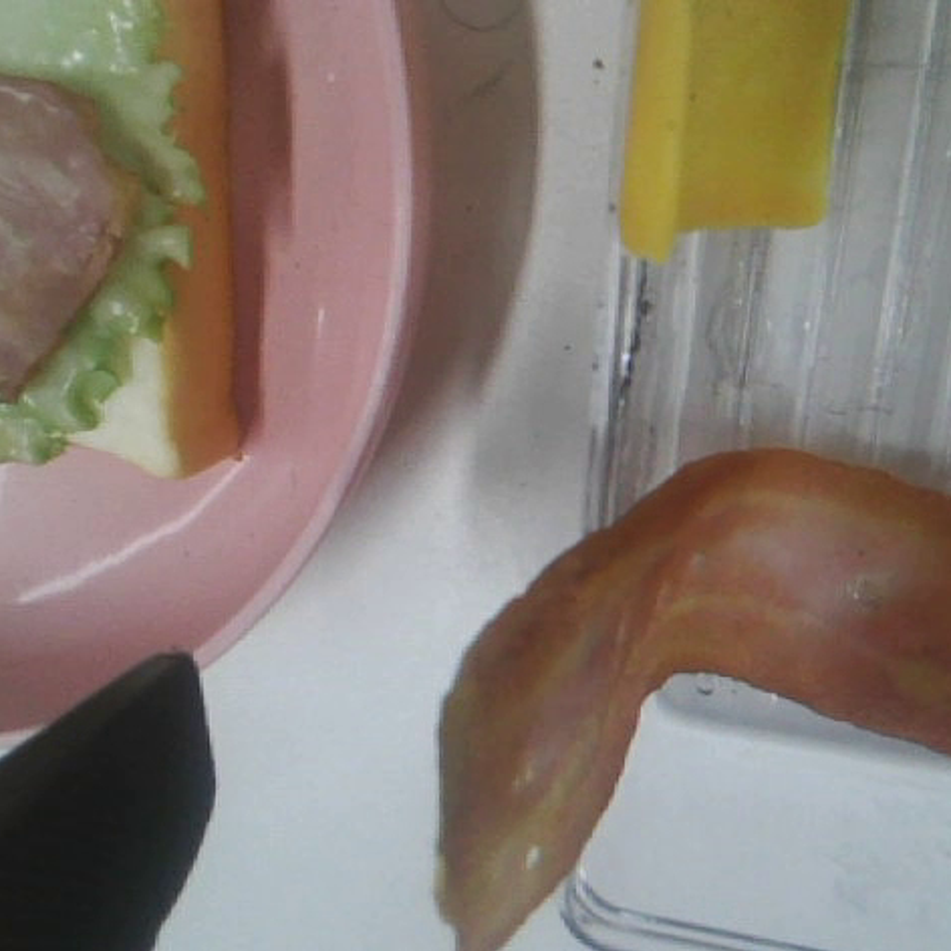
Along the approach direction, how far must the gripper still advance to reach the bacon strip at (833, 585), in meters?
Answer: 0.035m
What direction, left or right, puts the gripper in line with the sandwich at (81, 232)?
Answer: left
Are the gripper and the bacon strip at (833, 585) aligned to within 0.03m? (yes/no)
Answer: no
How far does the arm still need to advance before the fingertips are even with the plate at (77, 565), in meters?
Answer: 0.073m
